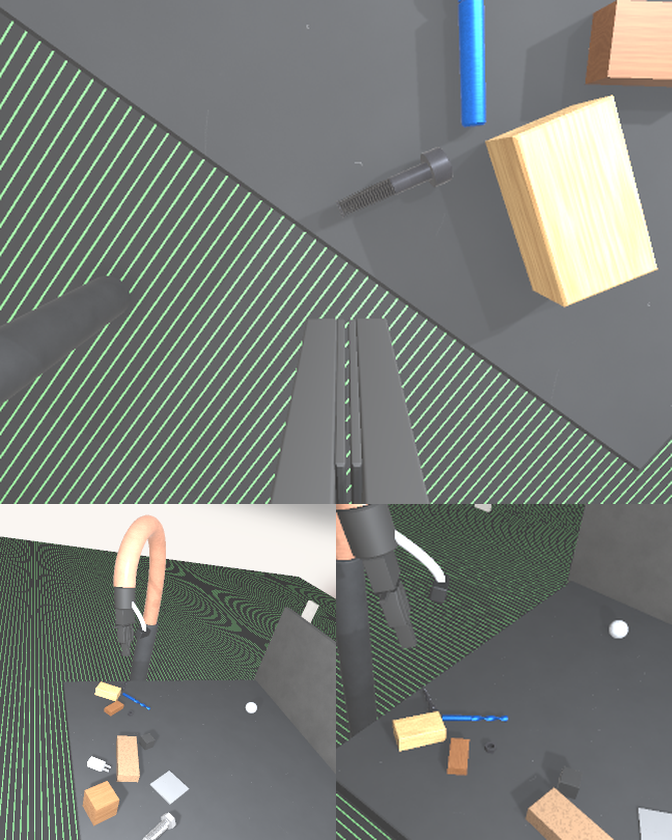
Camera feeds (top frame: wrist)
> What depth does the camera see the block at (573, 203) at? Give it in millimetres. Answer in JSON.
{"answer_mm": 170}
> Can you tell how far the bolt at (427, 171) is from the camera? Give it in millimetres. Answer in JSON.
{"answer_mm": 181}
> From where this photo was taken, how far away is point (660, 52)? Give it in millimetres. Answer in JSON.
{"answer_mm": 175}
